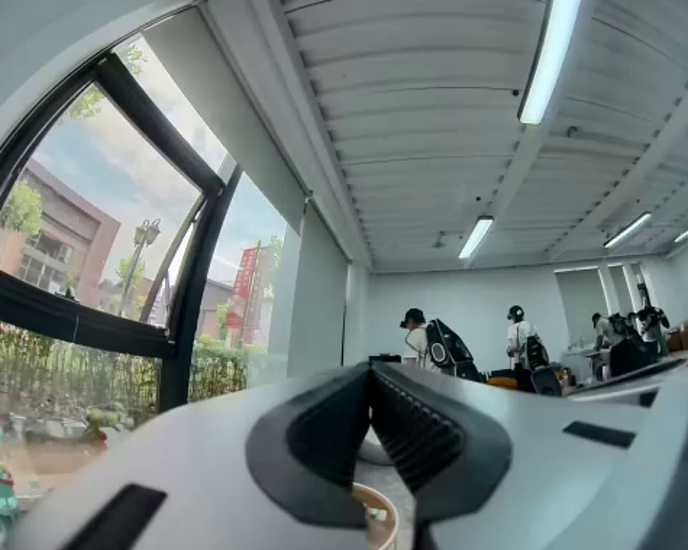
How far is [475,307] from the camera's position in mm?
3723

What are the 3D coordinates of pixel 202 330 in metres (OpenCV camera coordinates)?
(-0.687, 0.276, 0.969)

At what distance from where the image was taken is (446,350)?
1.482 meters

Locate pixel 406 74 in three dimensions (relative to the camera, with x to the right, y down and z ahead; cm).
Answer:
(41.7, -142.3, 115.1)

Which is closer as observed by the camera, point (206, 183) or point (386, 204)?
point (206, 183)

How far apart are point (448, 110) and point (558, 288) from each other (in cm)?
440.3

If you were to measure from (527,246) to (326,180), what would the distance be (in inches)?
154.07

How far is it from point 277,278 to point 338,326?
156.0 cm

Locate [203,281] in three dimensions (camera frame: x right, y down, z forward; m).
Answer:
(-0.674, 0.039, 0.971)

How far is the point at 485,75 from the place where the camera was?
1017 millimetres

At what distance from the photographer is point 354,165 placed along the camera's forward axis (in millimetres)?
2073

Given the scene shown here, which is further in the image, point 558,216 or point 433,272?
point 433,272

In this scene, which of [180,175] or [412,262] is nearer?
[180,175]

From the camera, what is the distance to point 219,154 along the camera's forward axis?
1.056m

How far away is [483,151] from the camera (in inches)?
65.50

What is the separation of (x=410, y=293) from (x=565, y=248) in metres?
3.190

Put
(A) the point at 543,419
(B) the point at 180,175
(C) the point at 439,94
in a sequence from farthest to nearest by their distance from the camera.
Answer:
(C) the point at 439,94, (B) the point at 180,175, (A) the point at 543,419

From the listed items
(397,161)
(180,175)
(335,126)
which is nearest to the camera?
(180,175)

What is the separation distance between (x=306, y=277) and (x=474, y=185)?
6.908 feet

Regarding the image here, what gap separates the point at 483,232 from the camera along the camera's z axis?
2354mm

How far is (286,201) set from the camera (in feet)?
5.529

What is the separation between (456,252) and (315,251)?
2.837m

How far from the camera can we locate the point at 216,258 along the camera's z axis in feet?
3.499
